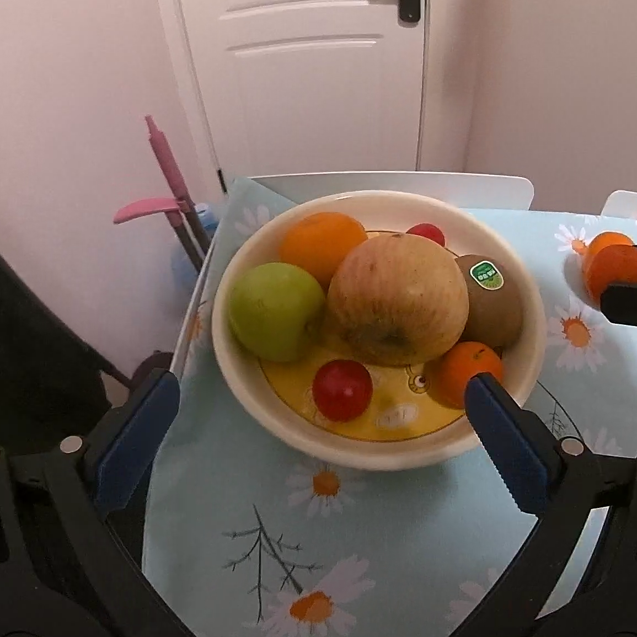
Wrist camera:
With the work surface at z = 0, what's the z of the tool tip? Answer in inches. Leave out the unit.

2.6

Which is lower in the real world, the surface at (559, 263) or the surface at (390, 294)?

surface at (559, 263)

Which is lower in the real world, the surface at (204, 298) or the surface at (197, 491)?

surface at (197, 491)

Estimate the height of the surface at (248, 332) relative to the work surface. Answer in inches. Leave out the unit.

1.6

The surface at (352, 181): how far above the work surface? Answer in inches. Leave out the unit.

1.1

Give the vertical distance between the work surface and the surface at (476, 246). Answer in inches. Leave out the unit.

0.7

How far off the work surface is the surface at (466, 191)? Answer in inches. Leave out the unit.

0.7

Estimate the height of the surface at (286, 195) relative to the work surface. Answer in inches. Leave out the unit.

0.7

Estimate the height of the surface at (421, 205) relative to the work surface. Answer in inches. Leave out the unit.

1.1

